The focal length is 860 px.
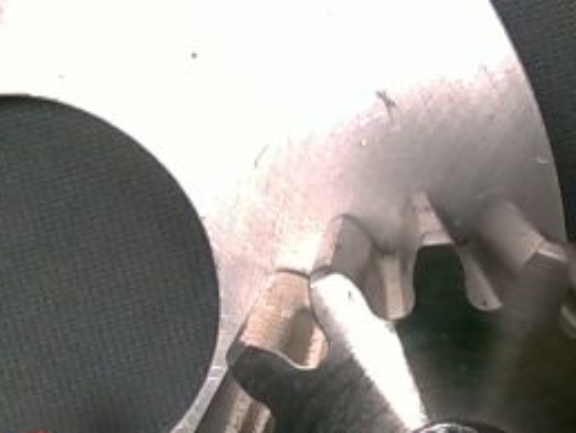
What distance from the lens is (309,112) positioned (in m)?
0.104

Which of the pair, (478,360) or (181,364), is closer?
(478,360)

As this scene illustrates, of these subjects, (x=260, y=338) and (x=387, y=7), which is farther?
(x=387, y=7)

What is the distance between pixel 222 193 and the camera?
0.108m

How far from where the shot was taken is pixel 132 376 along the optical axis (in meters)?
0.118

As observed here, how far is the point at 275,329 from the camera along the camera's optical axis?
0.082 metres

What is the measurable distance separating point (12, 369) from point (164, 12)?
0.171 ft

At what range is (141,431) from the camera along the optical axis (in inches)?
4.68

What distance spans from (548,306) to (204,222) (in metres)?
0.049

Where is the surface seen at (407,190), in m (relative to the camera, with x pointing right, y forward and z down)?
(0.015, 0.104, -0.003)

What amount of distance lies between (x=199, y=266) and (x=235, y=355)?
0.035 metres

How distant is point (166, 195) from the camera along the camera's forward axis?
0.113 metres

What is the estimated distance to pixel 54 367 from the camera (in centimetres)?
11.9

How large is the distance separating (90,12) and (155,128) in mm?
15

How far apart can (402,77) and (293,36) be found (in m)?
0.014

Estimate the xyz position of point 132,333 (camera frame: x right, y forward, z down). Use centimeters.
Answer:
(-2.0, 11.7, 1.6)

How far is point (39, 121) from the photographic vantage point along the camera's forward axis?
11.3 centimetres

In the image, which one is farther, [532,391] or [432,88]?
[432,88]

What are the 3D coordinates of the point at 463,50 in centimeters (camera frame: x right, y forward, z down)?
(2.1, 10.2, -2.0)

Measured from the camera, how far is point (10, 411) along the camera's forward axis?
12.1 cm

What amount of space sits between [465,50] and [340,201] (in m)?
0.024
